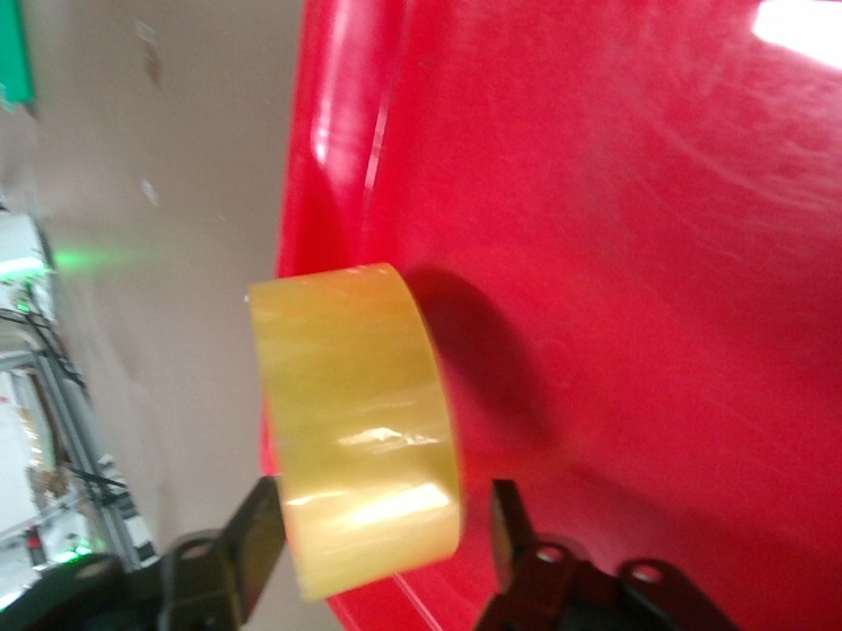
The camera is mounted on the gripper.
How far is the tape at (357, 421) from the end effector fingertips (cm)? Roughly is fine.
5 cm.
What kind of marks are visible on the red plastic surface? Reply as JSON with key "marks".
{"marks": "light scratches and scuffs"}
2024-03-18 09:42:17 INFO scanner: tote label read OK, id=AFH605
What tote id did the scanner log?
The scanner logged tote id AFH605.
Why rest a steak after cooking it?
So the juices redistribute
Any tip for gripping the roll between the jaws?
Close gently, avoid crushing it
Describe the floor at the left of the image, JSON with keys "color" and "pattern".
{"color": "greyish beige", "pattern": "mostly plain"}
